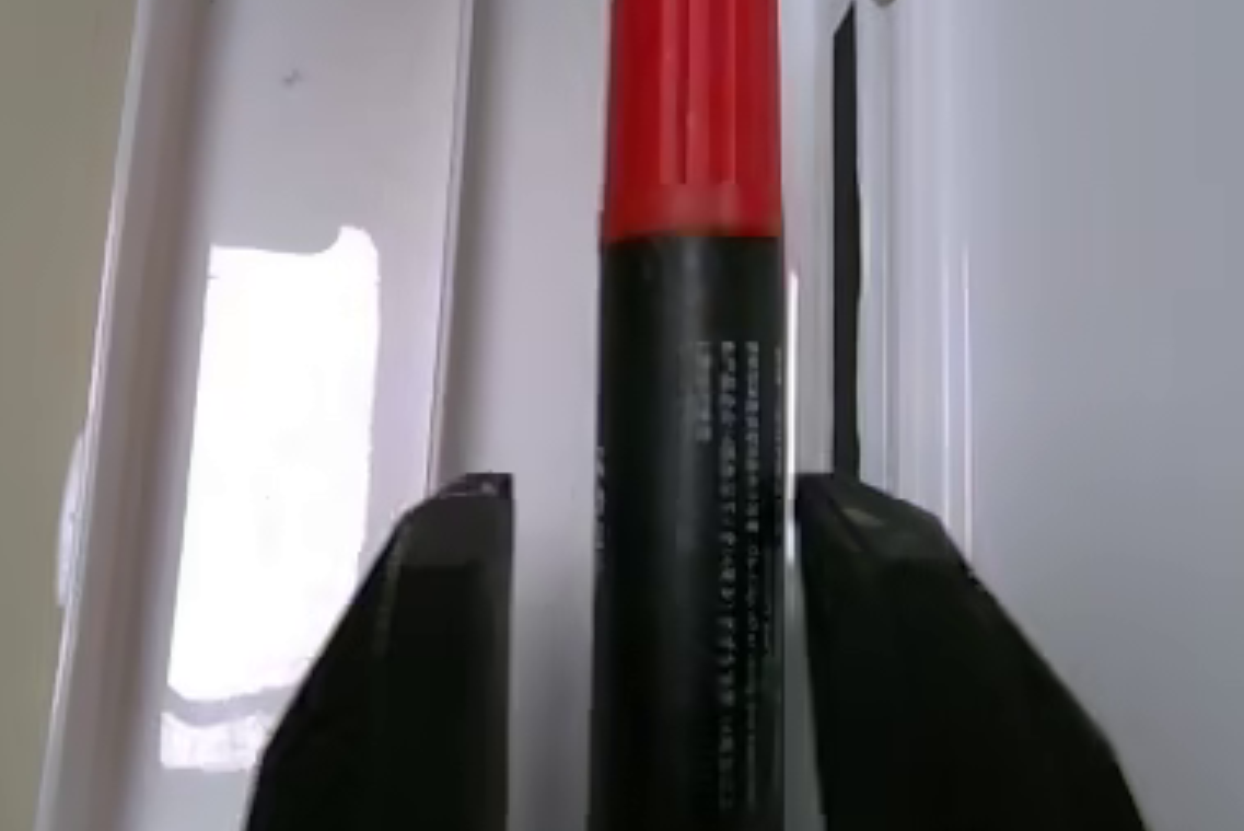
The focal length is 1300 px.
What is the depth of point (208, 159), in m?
0.157
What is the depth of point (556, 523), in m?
0.150
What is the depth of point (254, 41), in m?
0.160
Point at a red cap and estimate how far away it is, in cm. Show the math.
Position in the image: (690, 67)
Opposite edges: (612, 82), (776, 82)
Apparent size = 776 - 612 = 164 px
True size: about 1.5 cm
Depth = focal length * true size / apparent size = 1300 * 1.5 / 164 = 11.9 cm
